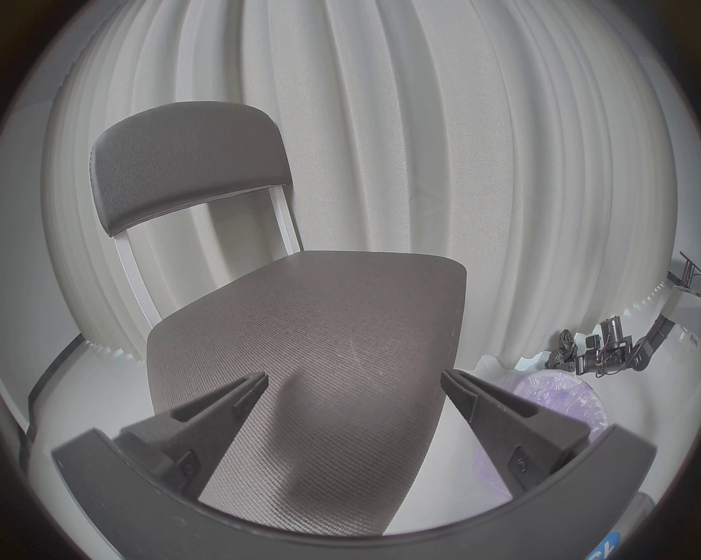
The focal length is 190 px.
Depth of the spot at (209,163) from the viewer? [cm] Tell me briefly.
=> The spot at (209,163) sits 25.1 cm from the camera.
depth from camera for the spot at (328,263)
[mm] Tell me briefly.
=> Looking through the camera, the spot at (328,263) is about 305 mm away.
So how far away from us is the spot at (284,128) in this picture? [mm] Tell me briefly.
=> The camera is separated from the spot at (284,128) by 335 mm.
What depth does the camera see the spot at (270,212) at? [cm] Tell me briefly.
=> The spot at (270,212) lies at roughly 43.7 cm from the camera.
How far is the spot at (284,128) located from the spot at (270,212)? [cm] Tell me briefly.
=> The straight-line distance between the spot at (284,128) and the spot at (270,212) is 20.2 cm.
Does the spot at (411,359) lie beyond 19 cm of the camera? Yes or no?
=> no
